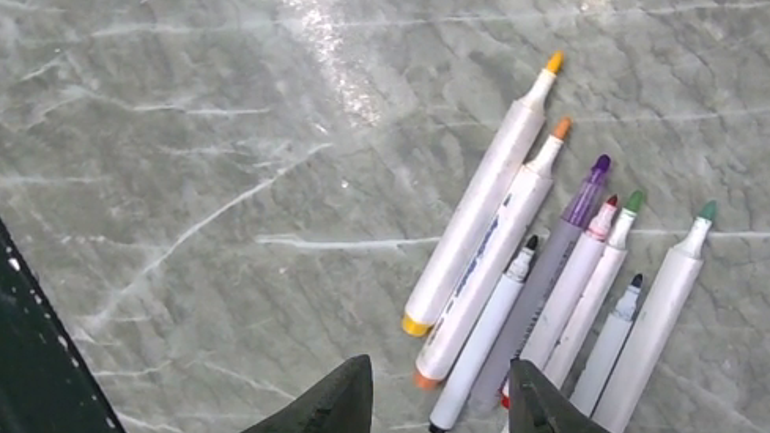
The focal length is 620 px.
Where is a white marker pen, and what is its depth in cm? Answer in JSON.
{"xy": [521, 125], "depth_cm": 20.8}
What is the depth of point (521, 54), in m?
0.211
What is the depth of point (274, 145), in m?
0.233
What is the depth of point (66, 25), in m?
0.234
